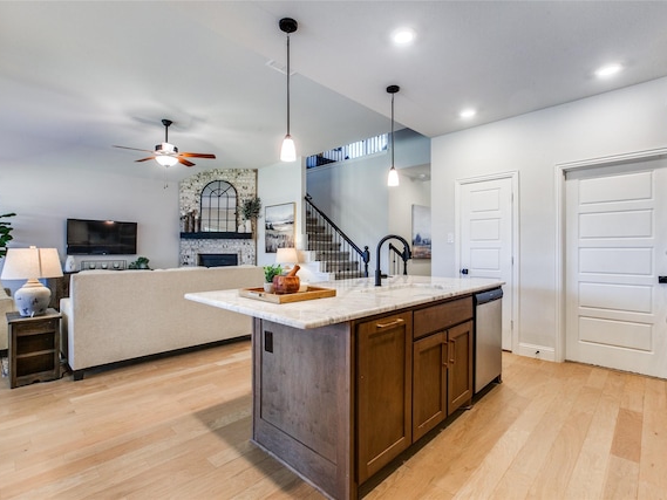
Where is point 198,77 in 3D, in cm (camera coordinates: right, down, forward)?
(-146, -187, 377)

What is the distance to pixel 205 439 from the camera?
2.16 metres

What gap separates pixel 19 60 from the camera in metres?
3.40

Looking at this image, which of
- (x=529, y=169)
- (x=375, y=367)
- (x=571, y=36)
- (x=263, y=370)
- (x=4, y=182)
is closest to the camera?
(x=375, y=367)

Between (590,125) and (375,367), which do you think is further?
(590,125)

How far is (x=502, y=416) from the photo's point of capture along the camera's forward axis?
94.7 inches

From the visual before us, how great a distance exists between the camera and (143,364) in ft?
11.6

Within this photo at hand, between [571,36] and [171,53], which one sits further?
[171,53]

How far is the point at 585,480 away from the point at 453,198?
10.5ft

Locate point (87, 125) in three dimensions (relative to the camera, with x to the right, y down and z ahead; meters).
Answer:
(-3.63, -1.83, 5.15)

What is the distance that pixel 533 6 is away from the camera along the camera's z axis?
215 cm

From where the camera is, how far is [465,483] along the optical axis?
1.73m

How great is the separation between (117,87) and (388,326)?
4.15 meters

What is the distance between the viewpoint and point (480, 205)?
163 inches

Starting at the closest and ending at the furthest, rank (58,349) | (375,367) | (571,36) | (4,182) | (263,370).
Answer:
(375,367), (263,370), (571,36), (58,349), (4,182)

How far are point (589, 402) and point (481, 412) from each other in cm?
91

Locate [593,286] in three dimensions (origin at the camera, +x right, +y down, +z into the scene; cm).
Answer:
(261, 36, 342)

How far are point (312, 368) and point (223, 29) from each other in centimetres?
239

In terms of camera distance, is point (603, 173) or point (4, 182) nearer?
point (603, 173)

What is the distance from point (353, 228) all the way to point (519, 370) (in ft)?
15.4

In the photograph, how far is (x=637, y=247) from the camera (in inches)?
124

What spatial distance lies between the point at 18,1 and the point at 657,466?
5151 millimetres

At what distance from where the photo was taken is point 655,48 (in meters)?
2.56
